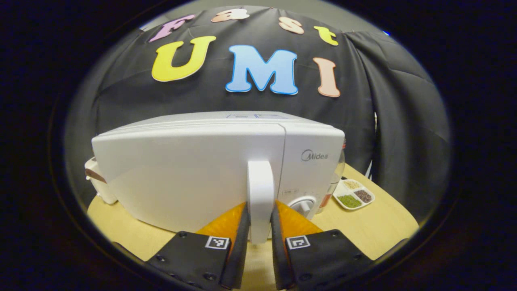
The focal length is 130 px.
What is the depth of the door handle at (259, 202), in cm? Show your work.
Physical size ≈ 2.2 cm
Opposite edges: (246, 202), (274, 202)
Size in pixels = 274 - 246 = 28 px
Distance from the camera = focal length × physical size / size in pixels = 130 × 2.2 / 28 = 10.2 cm
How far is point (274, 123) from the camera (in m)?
0.124
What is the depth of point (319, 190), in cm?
14.4
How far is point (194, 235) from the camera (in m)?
0.060
